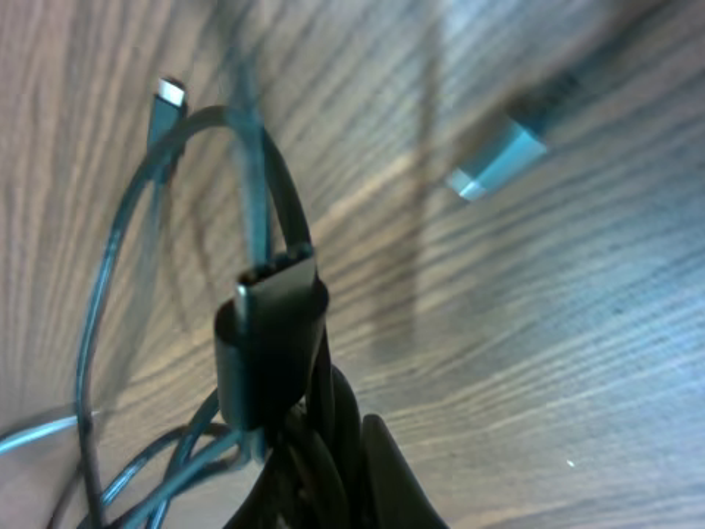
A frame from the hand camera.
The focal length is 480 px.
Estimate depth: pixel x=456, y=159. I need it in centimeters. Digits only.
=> 14.3
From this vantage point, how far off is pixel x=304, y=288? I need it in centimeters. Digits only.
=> 8.7
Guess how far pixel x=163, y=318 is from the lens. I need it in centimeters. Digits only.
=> 25.4
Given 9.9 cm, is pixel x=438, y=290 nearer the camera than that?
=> no
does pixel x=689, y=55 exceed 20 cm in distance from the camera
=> no
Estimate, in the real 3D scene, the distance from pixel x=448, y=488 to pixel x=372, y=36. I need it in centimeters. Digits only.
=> 20.9
